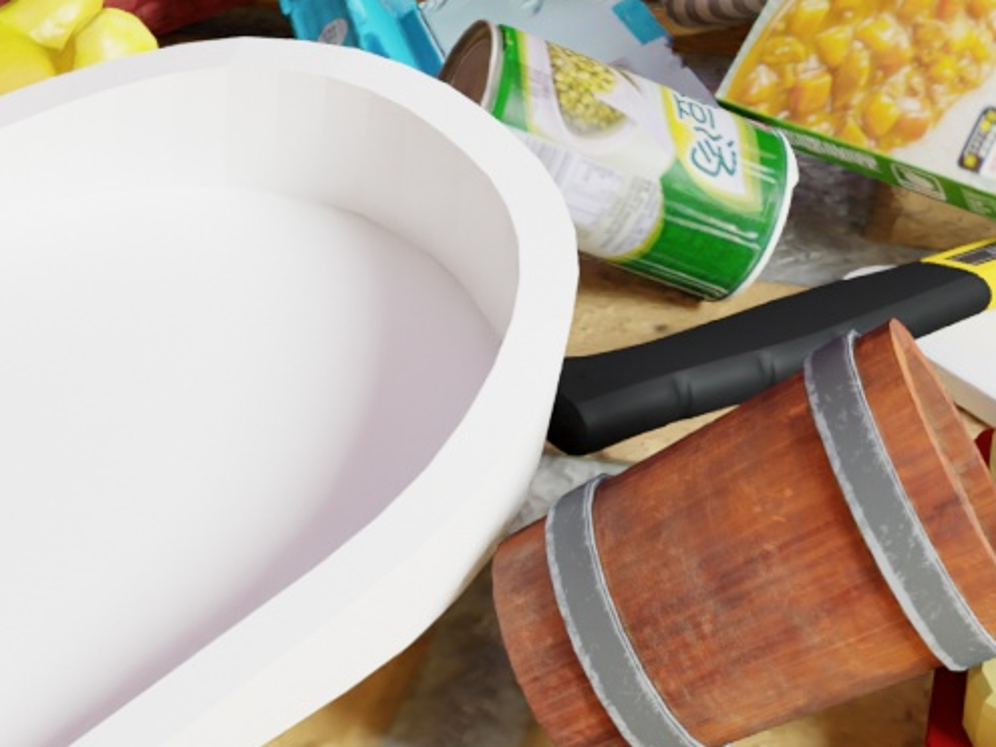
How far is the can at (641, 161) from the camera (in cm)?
64.4
